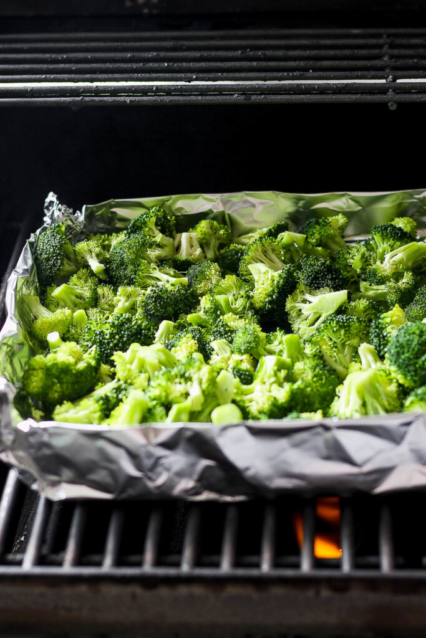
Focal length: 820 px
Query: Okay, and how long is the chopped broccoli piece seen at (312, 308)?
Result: 0.046 m
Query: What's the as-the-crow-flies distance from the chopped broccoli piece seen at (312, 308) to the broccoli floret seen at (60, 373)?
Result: 0.179 m
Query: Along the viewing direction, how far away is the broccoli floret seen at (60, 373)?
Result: 0.525 m
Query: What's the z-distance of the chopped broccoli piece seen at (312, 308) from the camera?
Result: 0.572 m
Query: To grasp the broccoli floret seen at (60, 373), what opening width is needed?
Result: 0.052 m
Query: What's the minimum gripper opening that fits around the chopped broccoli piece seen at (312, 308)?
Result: 0.031 m
